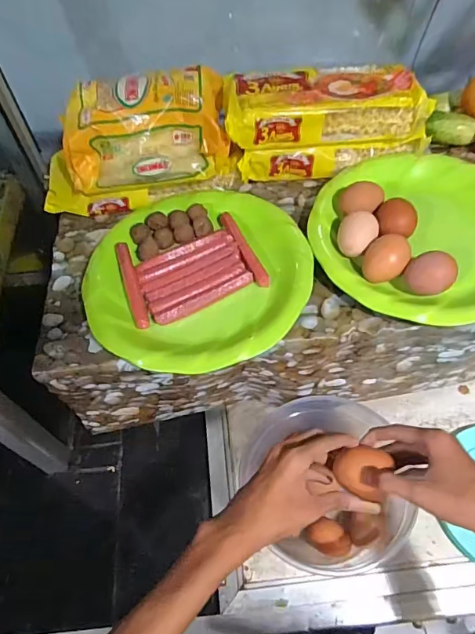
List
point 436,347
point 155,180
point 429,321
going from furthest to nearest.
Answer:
point 155,180
point 436,347
point 429,321

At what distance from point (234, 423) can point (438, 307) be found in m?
0.321

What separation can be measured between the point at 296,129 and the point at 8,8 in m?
0.387

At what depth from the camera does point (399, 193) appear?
53.8cm

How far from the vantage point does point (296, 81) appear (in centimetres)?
55.1

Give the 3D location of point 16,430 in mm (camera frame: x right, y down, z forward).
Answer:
(-254, 131, 504)

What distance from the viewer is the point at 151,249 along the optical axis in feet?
1.671

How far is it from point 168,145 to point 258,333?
0.822ft

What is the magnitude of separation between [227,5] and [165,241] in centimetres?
43.6

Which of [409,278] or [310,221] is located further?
[310,221]

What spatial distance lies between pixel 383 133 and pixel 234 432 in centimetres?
42.9

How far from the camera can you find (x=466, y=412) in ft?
2.013

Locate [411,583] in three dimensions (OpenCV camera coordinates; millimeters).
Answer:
(211, 323, 514)

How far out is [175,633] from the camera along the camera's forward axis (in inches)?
12.61

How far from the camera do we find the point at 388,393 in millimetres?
589

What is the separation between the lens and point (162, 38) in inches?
27.73

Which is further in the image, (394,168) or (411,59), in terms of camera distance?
(411,59)

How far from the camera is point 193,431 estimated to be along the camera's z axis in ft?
2.083

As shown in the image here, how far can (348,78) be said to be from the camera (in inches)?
22.04

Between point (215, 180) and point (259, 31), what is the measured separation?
0.339 meters

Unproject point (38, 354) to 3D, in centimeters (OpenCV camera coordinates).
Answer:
(-20.6, 3.9, 45.9)

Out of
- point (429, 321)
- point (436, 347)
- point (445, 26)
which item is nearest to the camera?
point (429, 321)

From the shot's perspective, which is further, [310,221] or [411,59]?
[411,59]
